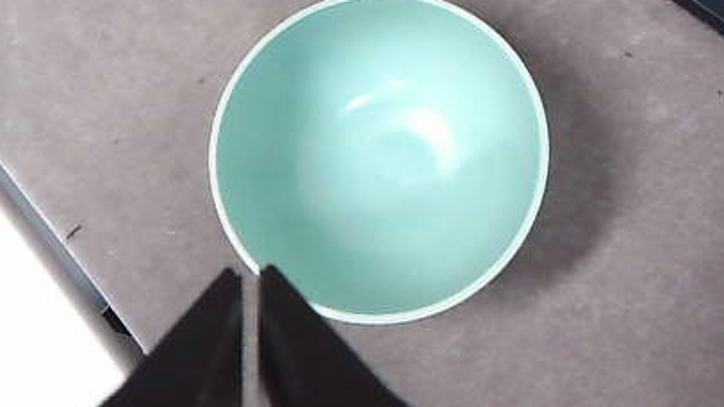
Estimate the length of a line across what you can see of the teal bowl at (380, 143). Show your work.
True size ≈ 11.3 cm
Edges: (239, 64), (520, 242)
Size in the image = √((520 − 239)² + (242 − 64)²) = 333 px
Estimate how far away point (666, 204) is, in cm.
29.8
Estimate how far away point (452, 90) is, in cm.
31.6
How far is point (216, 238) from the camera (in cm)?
35.0
